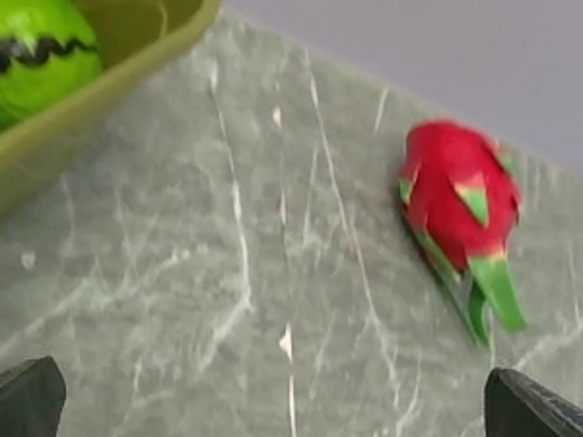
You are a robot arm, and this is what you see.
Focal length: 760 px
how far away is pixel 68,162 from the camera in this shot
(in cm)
45.4
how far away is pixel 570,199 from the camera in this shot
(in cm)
83.3
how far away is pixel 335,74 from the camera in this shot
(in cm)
69.2
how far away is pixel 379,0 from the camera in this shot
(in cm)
64.7
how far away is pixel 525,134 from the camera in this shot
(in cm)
80.1
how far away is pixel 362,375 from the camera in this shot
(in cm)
53.9
